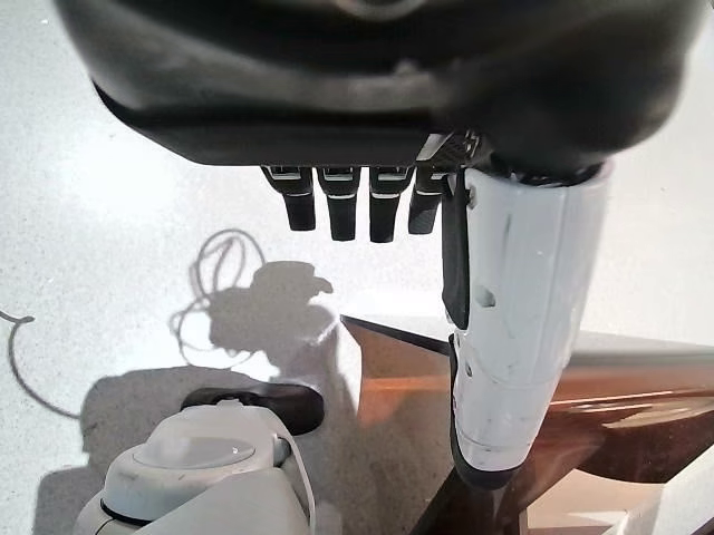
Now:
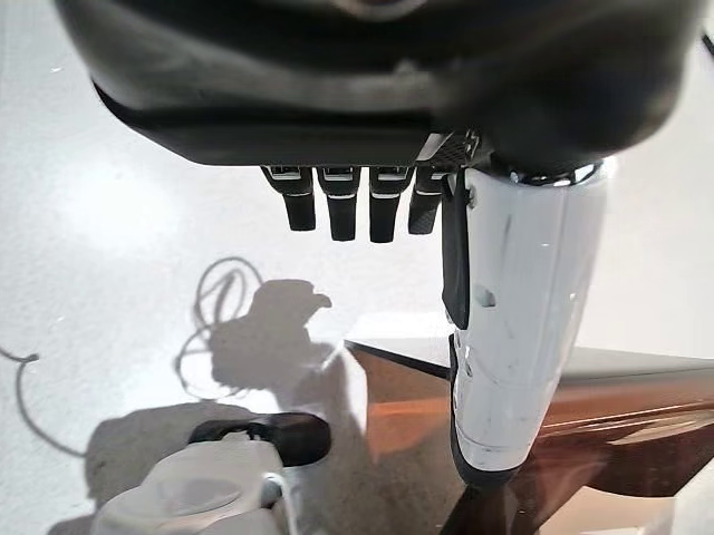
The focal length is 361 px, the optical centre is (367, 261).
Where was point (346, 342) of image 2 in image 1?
[343, 317]
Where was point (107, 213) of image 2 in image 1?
[99, 174]
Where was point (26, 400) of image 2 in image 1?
[17, 360]
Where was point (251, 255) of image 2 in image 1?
[248, 224]
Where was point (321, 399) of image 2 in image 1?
[316, 372]
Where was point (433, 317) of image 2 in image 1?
[431, 296]
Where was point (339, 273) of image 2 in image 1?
[338, 246]
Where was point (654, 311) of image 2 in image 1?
[656, 298]
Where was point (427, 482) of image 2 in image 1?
[418, 456]
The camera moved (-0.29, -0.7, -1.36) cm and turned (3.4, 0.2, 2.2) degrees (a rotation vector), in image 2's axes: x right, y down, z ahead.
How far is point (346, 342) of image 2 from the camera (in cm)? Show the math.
Match in image 1: (343, 317)
Lens distortion: small
With the camera's turn undone = (343, 317) rotated by (-3.4, -0.2, -2.2) degrees = (344, 340)
Parallax in x = 344 - 346 = -2 px, too small to triangulate
Estimated depth ≈ 55.7 cm
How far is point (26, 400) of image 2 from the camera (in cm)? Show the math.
Match in image 1: (17, 360)
Lens distortion: small
With the camera's turn undone = (17, 360) rotated by (-3.4, -0.2, -2.2) degrees = (12, 398)
Parallax in x = 12 - 26 = -14 px
Pixels from centre = 12 - 367 = -355 px
Depth = (focal length · move right - pixels from centre · move ahead) / parallax = (361 · (-0.29) - (-355) · (-1.36)) / (-14) = (-104.69 - 482.8) / (-14) = -587.49 / (-14) = 42.0 cm
